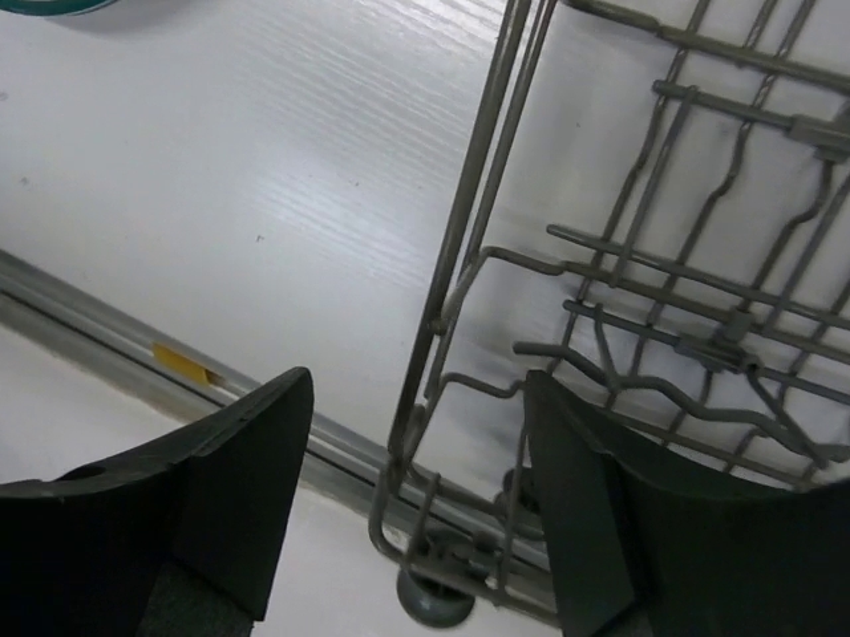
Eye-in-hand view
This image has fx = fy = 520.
### How big is the gap between the gripper tips and the dish rack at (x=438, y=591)?
2.9 inches

